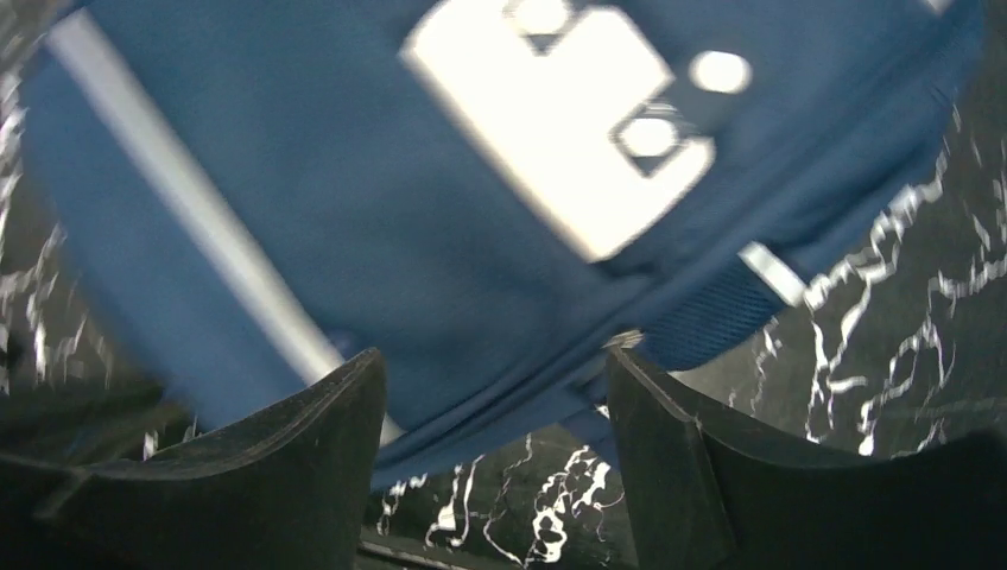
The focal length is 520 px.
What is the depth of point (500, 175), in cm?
19.9
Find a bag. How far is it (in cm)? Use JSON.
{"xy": [473, 184], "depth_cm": 20.1}
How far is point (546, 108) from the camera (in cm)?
19.4
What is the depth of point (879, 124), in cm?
18.7
